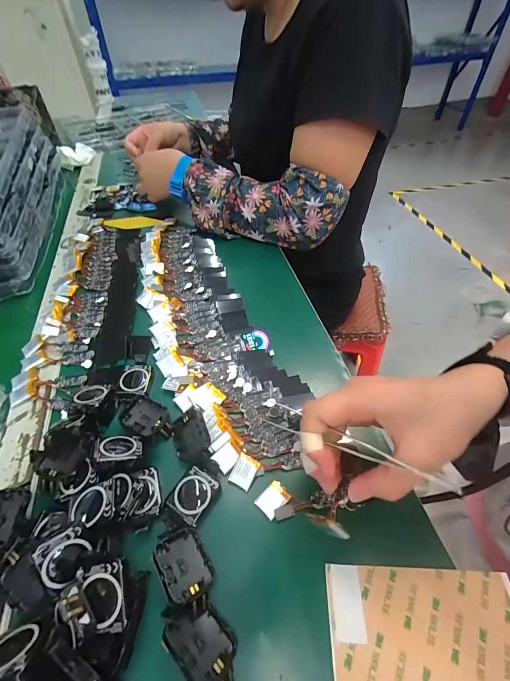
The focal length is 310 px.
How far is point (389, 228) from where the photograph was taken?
191.4cm

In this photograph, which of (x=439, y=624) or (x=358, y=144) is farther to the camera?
(x=358, y=144)

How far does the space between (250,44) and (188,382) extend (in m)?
0.63

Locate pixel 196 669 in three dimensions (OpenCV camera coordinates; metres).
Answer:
(-0.033, 0.187, 0.180)

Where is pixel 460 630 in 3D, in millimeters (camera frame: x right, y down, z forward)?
(130, 184, 200)

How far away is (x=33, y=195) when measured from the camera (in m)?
0.51

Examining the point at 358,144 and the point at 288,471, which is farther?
the point at 358,144

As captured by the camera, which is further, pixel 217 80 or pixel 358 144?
pixel 217 80

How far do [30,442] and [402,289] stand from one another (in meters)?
1.80

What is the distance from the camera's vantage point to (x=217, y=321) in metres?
0.37

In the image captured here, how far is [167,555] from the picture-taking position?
0.22 meters

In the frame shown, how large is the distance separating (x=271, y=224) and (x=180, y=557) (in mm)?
419

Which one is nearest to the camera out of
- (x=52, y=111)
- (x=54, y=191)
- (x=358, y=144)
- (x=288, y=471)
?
(x=288, y=471)

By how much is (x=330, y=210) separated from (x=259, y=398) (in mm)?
301

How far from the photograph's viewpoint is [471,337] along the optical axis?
130.7 cm

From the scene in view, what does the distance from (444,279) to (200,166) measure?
163.9 centimetres

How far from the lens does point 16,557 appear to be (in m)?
0.22

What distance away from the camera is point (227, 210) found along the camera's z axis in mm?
495

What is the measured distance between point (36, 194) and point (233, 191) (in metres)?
0.34

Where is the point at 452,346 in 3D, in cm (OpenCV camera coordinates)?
(81.7, 2.3, 129.9)

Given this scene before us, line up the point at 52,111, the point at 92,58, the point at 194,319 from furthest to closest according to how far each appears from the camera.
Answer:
the point at 52,111 → the point at 92,58 → the point at 194,319

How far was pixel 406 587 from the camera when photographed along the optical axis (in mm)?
214

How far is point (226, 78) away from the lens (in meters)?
2.27
